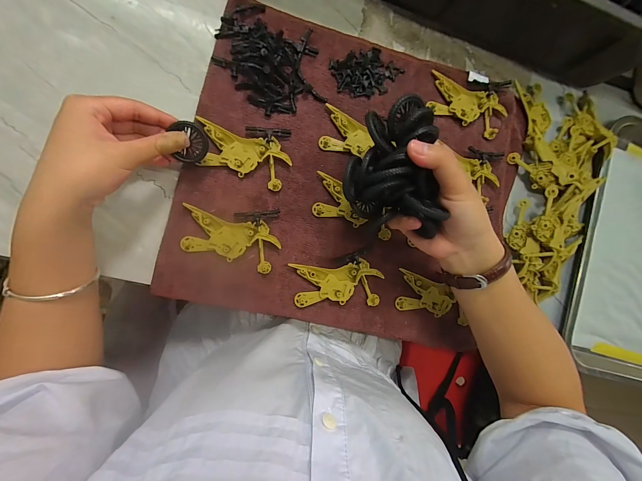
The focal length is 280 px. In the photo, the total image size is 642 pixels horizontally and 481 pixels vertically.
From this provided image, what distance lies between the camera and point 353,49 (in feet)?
1.066

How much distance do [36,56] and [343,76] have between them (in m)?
0.316

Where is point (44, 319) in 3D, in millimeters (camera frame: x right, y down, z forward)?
(-226, 65, 226)

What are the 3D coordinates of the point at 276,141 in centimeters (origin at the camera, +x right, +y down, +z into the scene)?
(-4.9, -11.0, 30.4)

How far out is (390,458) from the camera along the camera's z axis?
18.9 cm

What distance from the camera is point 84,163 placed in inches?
8.14

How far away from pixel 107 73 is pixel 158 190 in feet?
0.435

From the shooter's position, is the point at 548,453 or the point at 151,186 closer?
the point at 548,453

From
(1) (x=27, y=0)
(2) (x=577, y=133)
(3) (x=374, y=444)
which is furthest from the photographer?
(2) (x=577, y=133)

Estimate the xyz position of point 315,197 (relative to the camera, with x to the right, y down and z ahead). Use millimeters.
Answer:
(-6, -50, 319)

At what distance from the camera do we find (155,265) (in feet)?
0.965

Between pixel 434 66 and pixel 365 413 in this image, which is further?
pixel 434 66

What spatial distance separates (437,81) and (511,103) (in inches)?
4.06

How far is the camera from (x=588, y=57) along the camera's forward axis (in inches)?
12.83

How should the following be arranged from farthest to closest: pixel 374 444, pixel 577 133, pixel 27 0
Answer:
1. pixel 577 133
2. pixel 27 0
3. pixel 374 444

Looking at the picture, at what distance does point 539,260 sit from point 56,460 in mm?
474

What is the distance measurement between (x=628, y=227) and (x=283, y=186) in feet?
1.623

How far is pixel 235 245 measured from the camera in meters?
0.299

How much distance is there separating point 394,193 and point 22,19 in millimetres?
408

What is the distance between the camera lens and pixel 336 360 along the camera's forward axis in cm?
32.0

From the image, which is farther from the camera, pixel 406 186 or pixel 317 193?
pixel 317 193

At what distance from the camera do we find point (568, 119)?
36.2 centimetres

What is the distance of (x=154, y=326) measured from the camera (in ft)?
1.634
